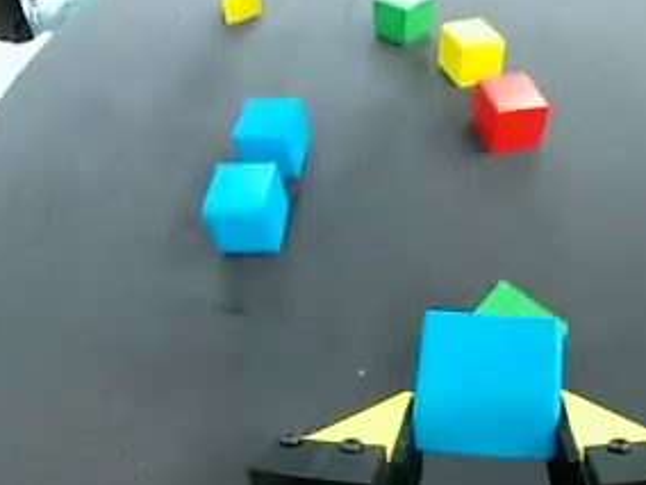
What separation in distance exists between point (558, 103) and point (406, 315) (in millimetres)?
171

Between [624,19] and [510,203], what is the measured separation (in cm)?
24.8

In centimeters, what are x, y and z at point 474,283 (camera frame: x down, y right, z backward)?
(1.8, 6.5, -20.1)

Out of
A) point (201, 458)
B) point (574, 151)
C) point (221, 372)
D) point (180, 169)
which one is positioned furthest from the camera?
point (180, 169)

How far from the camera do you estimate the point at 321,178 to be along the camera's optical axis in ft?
0.82

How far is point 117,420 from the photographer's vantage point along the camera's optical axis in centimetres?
19.1

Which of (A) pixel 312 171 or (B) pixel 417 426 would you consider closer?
(B) pixel 417 426

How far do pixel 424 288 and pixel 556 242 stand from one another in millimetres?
67

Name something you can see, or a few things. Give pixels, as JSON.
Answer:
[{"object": "held cube", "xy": [515, 308]}]

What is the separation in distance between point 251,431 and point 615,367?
150mm

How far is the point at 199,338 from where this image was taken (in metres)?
0.21

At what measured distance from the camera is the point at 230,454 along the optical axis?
0.579 ft

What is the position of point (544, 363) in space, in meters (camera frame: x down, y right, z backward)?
(0.026, 0.044, -0.089)

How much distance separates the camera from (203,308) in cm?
21.7

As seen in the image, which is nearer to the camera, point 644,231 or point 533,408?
point 533,408

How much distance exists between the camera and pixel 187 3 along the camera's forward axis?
41.3cm

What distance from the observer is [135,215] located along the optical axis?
258 mm

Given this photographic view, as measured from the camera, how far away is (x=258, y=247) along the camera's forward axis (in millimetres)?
223
